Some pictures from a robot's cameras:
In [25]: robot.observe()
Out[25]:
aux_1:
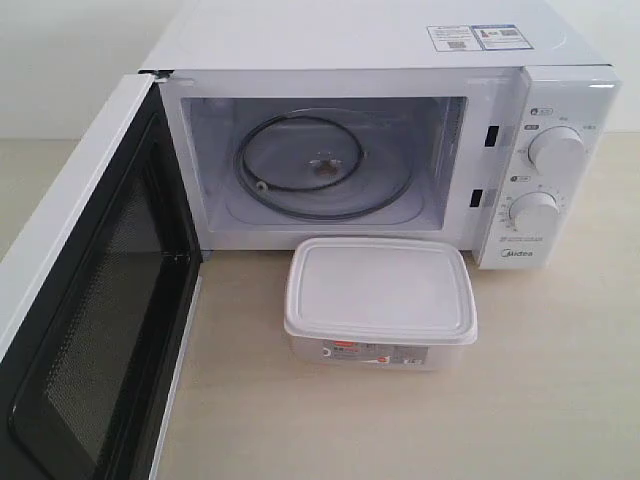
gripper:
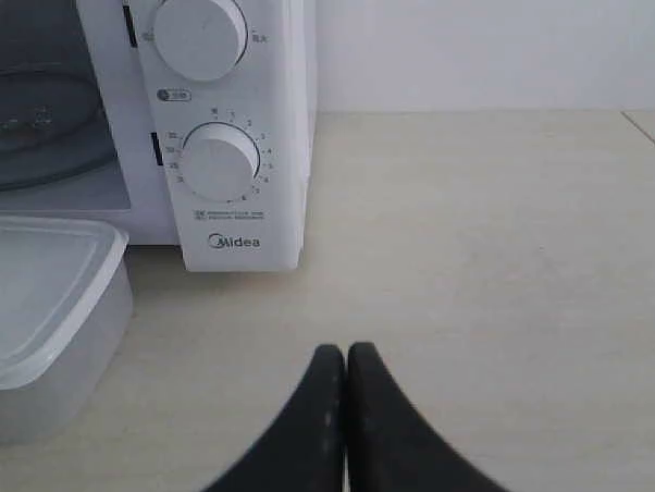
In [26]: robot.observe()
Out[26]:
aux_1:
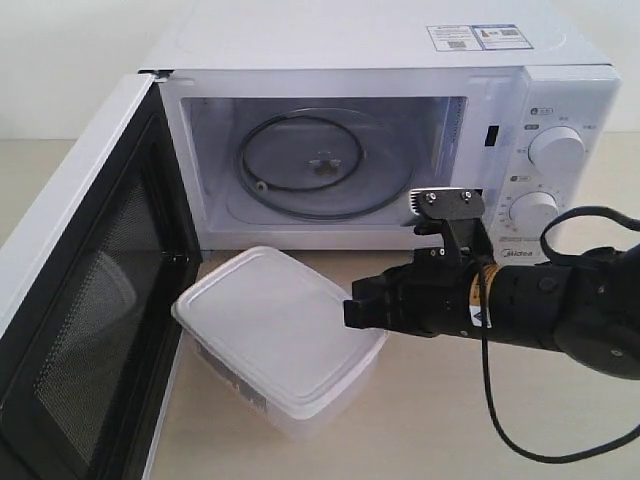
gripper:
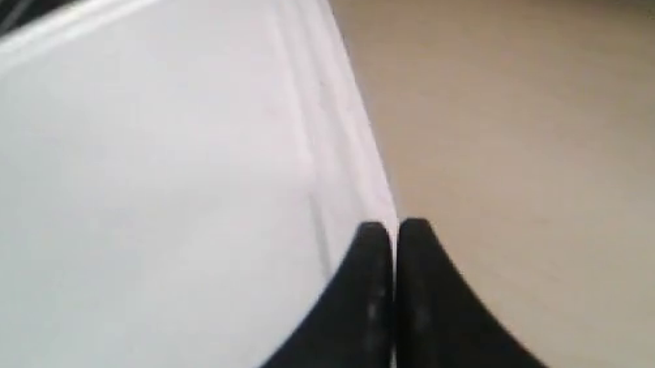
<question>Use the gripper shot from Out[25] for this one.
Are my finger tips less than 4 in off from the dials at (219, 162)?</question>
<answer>no</answer>
